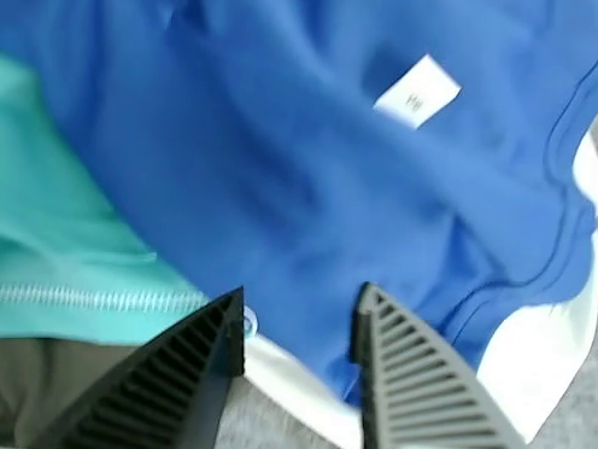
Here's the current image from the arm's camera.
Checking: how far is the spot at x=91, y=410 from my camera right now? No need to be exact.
9 cm
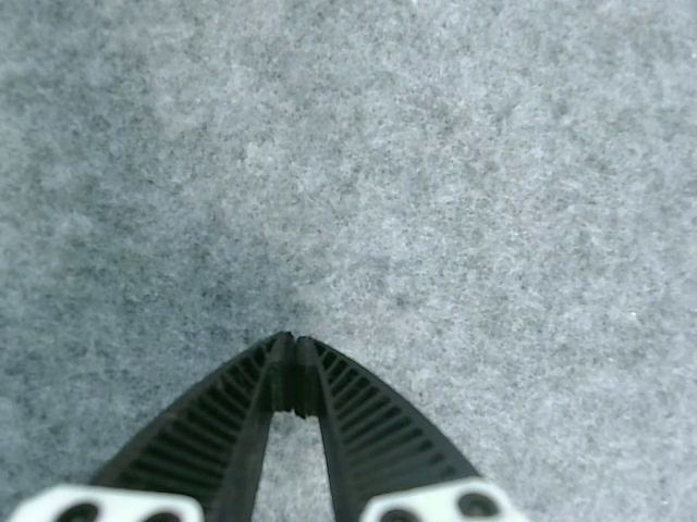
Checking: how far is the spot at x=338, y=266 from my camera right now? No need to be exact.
14 cm
